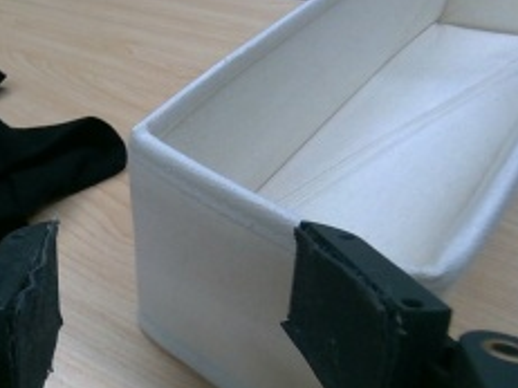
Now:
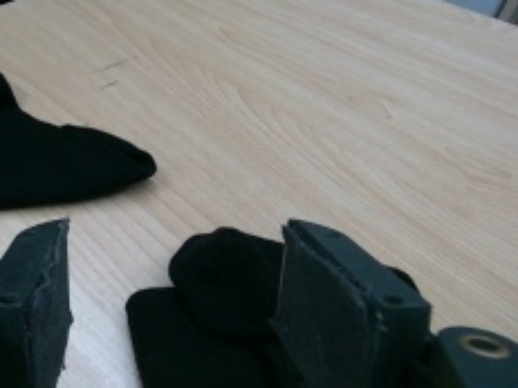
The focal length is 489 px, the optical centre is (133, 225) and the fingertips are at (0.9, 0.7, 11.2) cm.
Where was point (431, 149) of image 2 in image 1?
[157, 66]
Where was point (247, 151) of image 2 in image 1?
[27, 90]
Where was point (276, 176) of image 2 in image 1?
[46, 100]
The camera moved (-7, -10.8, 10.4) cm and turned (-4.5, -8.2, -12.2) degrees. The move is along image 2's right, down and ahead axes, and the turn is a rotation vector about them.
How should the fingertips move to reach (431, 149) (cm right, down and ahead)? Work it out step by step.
Match in image 1: (157, 66)
Lens distortion: small
Without the rotation = (157, 66) rotated by (4.5, 8.2, 12.2) degrees = (269, 35)
Shift in x = 269 - 431 = -162 px
Pixels from centre = 269 - 133 = 136 px
Depth = (focal length * move right - pixels from centre * move ahead) / shift = (489 * (-7) - 136 * 10.4) / (-162) = (-3423 - 1414.4) / (-162) = -4837.4 / (-162) = 29.9 cm
Right of the camera ≈ 18.4 cm
Down from the camera ≈ -4.7 cm
From the fingertips = (right, down, depth) - fingertips = (18.4, -4.7, 29.9) - (0.9, 0.7, 11.2) = (17.5, -5.4, 18.7) cm
Would the fingertips close on that exact spot? no
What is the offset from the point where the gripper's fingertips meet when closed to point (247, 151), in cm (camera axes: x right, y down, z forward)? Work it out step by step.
Match in image 1: (27, 90)
Lens distortion: small
Without the rotation = (27, 90) rotated by (4.5, 8.2, 12.2) degrees = (131, 38)
Shift in x = 131 - 247 = -116 px
Pixels from centre = 131 - 133 = -2 px
Depth = (focal length * move right - pixels from centre * move ahead) / shift = (489 * (-7) - (-2) * 10.4) / (-116) = (-3423 - (-20.8)) / (-116) = -3402.2 / (-116) = 29.3 cm
Right of the camera = (x - centre x) * depth / focal length = (247 - 133) * 29.3 / 489 = 6.8 cm
Down from the camera = (y - centre y) * depth / focal length = (151 - 225) * 29.3 / 489 = -4.4 cm
From the fingertips = (right, down, depth) - fingertips = (6.8, -4.4, 29.3) - (0.9, 0.7, 11.2) = (5.9, -5.1, 18.1) cm
Would the fingertips close on that exact spot? no
